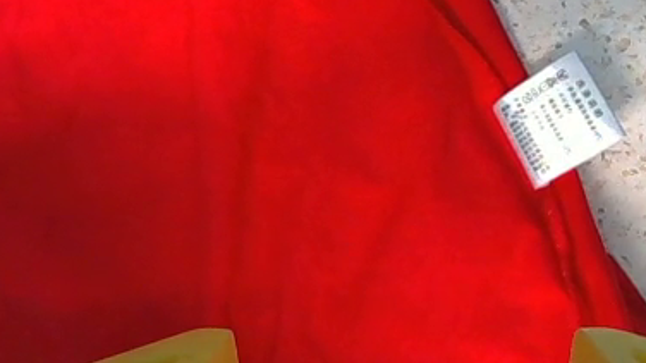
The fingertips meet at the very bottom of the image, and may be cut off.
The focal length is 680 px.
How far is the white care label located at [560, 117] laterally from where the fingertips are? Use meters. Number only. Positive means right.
0.049
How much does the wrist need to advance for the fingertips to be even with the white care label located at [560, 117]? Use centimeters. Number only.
11.2
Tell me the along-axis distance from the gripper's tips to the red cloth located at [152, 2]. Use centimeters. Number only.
19.0
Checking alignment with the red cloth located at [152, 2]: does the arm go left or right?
left
